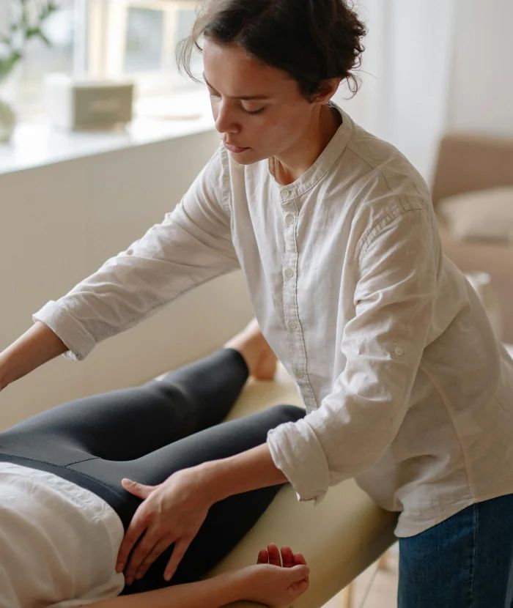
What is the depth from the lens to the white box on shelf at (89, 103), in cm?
250.0
